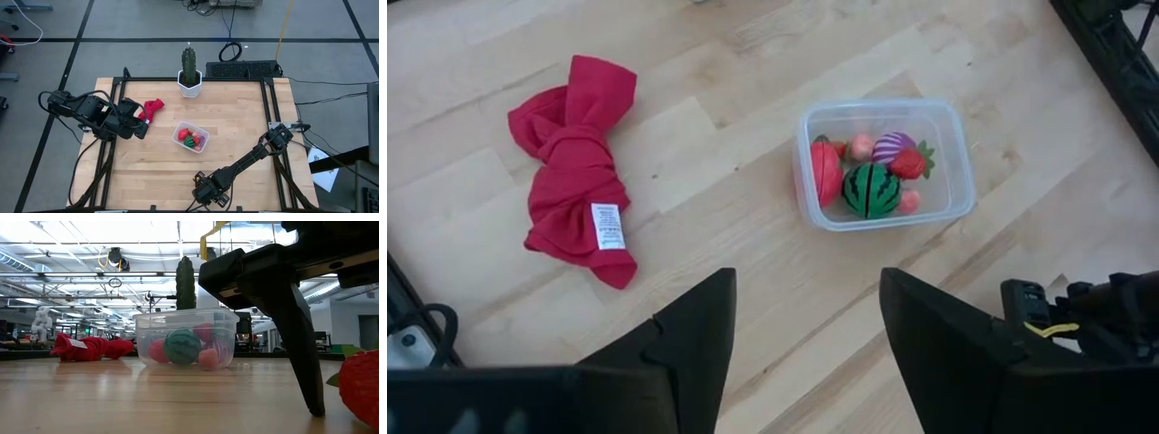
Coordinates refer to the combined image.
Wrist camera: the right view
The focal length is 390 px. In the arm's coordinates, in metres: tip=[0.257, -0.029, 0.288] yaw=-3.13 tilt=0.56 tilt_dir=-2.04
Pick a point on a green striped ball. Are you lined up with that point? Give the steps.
Green striped ball: pixel (870, 191)
Going straight down, the gripper lands at: (706, 280)
Offset right in the image ≈ 0.153 m
Offset up in the image ≈ 0.086 m
Image right, in the arm's axes = (cos(yaw), sin(yaw)) = (cos(-3.13), sin(-3.13)) = (-1.000, -0.012)
Image up, in the arm's axes = (-sin(yaw), cos(yaw)) = (0.012, -1.000)
Move = offset right × image right + offset up × image up = 0.153 × (-1.000, -0.012) + 0.086 × (0.012, -1.000) = (-0.152, -0.088) m
Target = tip + move = (0.257, -0.029) + (-0.152, -0.088) = (0.105, -0.117) m
Length of the move = √((-0.152)² + (-0.088)²) = 0.176 m
Lined up (within 0.02 m)? 0.176 ≥ 0.02, so no
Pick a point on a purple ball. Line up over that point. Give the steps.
Purple ball: pixel (894, 145)
Going straight down, the gripper lands at: (706, 280)
Offset right in the image ≈ 0.194 m
Offset up in the image ≈ 0.144 m
Image right, in the arm's axes = (cos(yaw), sin(yaw)) = (cos(-3.13), sin(-3.13)) = (-1.000, -0.012)
Image up, in the arm's axes = (-sin(yaw), cos(yaw)) = (0.012, -1.000)
Move = offset right × image right + offset up × image up = 0.194 × (-1.000, -0.012) + 0.144 × (0.012, -1.000) = (-0.192, -0.146) m
Target = tip + move = (0.257, -0.029) + (-0.192, -0.146) = (0.065, -0.175) m
Length of the move = √((-0.192)² + (-0.146)²) = 0.241 m
Lined up already (within 0.02 m)? 0.241 ≥ 0.02, so no
